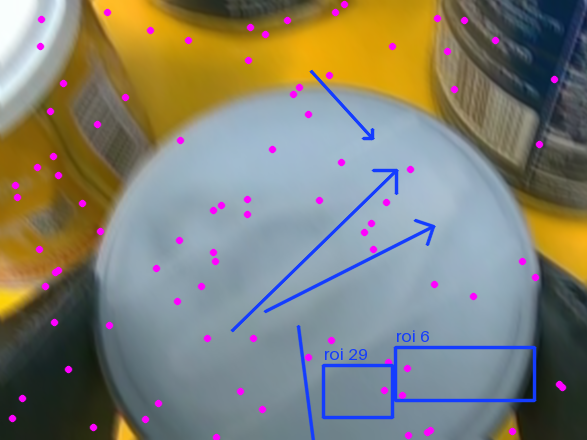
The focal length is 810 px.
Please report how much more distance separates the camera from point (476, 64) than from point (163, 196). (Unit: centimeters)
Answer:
Relative to the camera, point (476, 64) is deeper than point (163, 196) by 3.7cm.
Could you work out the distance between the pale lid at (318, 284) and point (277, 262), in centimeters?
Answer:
The real-world distance between the pale lid at (318, 284) and point (277, 262) is approximately 0.7cm.
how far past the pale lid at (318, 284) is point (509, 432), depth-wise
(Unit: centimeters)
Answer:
Depth-wise, point (509, 432) exceeds the pale lid at (318, 284) by 5.6cm.
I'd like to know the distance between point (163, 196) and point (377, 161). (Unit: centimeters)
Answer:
distance from point (163, 196) to point (377, 161) is roughly 3.4cm
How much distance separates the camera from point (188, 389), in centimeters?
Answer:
Seen from the camera, point (188, 389) lies at a depth of 11.7cm.
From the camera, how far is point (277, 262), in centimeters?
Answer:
Point (277, 262) appears at a camera distance of 12.2cm.
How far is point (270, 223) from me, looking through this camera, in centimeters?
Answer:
Point (270, 223) lies at roughly 12.4cm from the camera.
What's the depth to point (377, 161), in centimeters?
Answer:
From where the picture was taken, point (377, 161) is about 12.7cm away.
